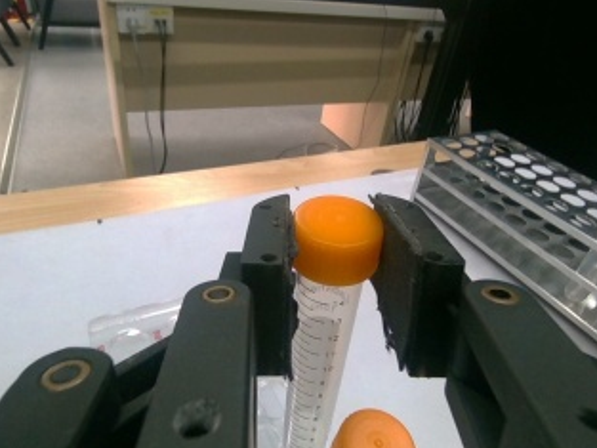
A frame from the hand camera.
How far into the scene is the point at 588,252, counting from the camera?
Approx. 30.9 cm
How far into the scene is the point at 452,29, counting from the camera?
Approx. 137.5 cm
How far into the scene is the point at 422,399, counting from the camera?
Approx. 25.8 cm
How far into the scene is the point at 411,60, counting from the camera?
Approx. 171.8 cm
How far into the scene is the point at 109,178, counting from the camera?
Approx. 171.4 cm
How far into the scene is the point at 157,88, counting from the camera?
Approx. 141.0 cm
